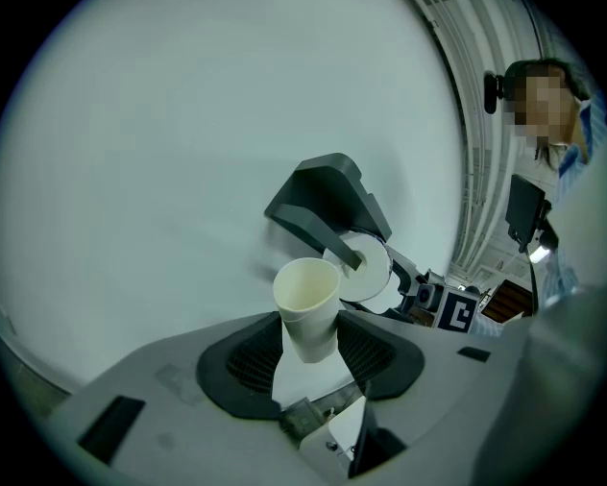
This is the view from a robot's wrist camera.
Tell me whether the spot at pixel [276, 247] is closer to the camera than the spot at pixel [355, 367]. True or false?
=> False.
What depth would a depth sensor at the camera report for the spot at pixel [213, 198]? A rough figure will do. Say it as you would aloud.
=> Sixteen centimetres.
At what distance from the camera does the spot at pixel [413, 160] appear? A rough figure will do. Say it as you would aloud.
=> Thirty-four centimetres.
Could you tell me how far apart the spot at pixel [213, 198] and the spot at pixel [323, 368] really are? A rough figure will do. Say it as you would aloud.
=> Sixty-five centimetres.
Work out how far the spot at pixel [252, 220] is from the camera's viewpoint. A rough figure will do. Say it as you would aloud.
=> Nineteen centimetres.
In three-dimensional space, how far apart are the spot at pixel [355, 367] and the spot at pixel [276, 247]? A rough figure will do. Say it as you would aloud.
=> Eighteen centimetres.
How far from the camera would you say the spot at pixel [399, 172] is? A rough figure will do. Say it as you would aloud.
=> Thirty-two centimetres.
